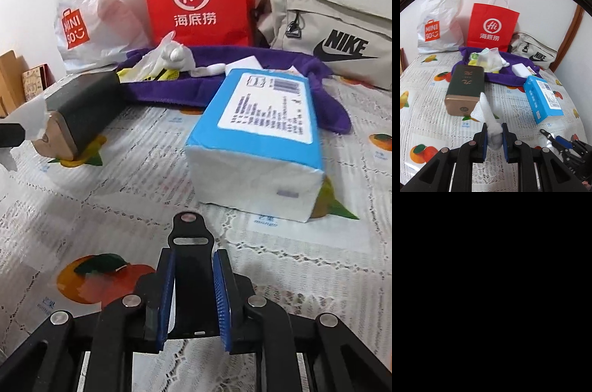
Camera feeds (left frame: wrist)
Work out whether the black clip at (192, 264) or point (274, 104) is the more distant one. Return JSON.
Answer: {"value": "point (274, 104)"}
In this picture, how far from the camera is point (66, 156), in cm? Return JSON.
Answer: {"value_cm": 24.3}
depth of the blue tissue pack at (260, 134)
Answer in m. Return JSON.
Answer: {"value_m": 0.143}
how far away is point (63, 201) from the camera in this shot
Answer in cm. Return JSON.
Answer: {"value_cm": 20.2}
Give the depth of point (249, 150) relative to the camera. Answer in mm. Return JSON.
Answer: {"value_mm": 136}
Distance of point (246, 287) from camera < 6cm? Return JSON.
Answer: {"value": false}
